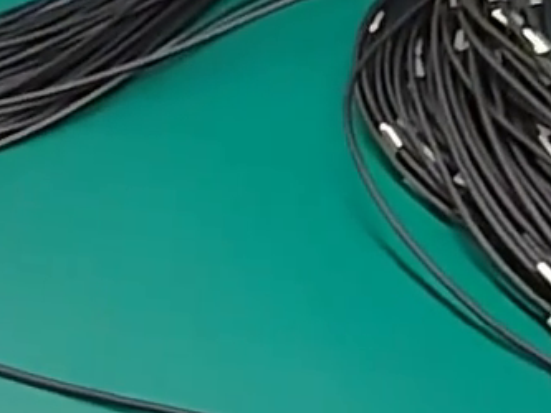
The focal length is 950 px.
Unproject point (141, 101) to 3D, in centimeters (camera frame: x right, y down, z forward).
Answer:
(-7.2, -5.6, 50.3)

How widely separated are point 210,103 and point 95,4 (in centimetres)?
8.4

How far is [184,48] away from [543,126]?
196 millimetres

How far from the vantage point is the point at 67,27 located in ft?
1.65

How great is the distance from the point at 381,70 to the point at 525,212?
114 millimetres

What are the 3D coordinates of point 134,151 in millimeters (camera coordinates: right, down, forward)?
(-74, -29, 496)

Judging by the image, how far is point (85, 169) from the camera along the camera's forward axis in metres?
0.48

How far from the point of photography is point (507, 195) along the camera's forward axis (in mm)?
413

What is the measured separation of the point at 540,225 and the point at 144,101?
21.4 centimetres

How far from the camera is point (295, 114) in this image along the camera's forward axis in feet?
1.73

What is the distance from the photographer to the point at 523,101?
0.44 m

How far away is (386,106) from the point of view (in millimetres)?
464

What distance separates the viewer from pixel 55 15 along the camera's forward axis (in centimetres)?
50.7

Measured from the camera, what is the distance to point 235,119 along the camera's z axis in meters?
0.52

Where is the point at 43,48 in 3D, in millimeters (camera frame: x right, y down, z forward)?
(-123, -84, 493)

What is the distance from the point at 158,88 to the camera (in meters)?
0.51
